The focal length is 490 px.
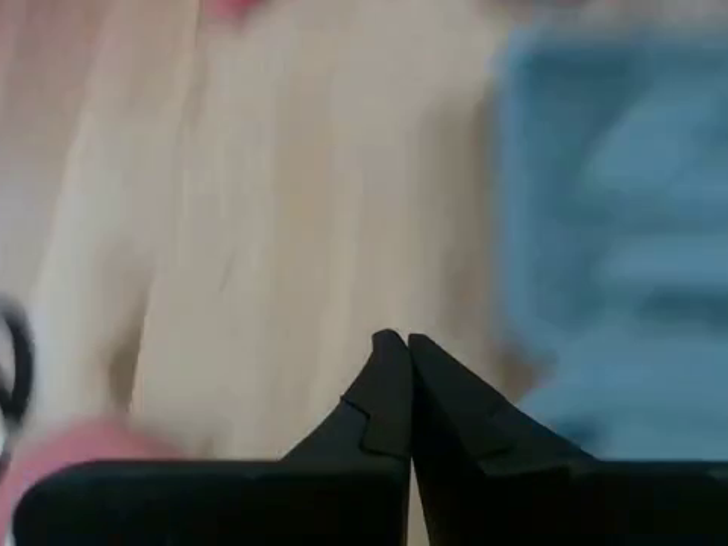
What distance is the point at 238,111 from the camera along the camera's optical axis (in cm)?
20.6

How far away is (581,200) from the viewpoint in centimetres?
16.9

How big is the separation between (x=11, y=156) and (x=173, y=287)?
0.100 m

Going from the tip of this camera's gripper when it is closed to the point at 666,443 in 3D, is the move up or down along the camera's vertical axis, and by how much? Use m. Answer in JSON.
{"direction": "down", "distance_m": 0.027}

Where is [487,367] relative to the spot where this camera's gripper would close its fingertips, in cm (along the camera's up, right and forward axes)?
(-1.1, 3.0, 5.3)

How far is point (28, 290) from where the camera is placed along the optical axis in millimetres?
185

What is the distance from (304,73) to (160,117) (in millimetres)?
64

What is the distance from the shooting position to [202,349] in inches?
6.78

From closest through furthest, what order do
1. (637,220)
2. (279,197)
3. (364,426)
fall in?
(364,426) → (637,220) → (279,197)

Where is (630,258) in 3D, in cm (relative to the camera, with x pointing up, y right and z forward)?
(0.5, 8.6, 15.6)

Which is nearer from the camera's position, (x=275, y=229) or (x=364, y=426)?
(x=364, y=426)

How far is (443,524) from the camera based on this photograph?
3.07 inches

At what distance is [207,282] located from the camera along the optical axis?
0.594 ft

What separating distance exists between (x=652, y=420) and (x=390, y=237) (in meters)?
0.101

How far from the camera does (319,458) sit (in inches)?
2.25

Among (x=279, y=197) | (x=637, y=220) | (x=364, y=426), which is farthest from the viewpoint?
(x=279, y=197)

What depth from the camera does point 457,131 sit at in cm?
19.6

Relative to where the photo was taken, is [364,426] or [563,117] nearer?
[364,426]

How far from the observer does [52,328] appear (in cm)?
17.9

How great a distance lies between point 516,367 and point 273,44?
0.557 ft

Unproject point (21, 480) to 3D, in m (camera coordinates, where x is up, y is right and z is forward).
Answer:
(-0.060, -0.099, 0.141)

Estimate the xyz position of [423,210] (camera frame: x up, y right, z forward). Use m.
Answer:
(0.024, 0.023, 0.185)

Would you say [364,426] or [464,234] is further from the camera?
[464,234]

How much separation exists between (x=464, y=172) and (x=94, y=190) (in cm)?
14.8

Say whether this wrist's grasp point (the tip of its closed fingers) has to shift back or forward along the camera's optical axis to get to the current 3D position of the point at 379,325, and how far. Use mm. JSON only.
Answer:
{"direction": "forward", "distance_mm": 61}

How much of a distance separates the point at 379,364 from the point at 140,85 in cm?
18.9

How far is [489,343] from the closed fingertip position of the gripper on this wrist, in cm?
6.5
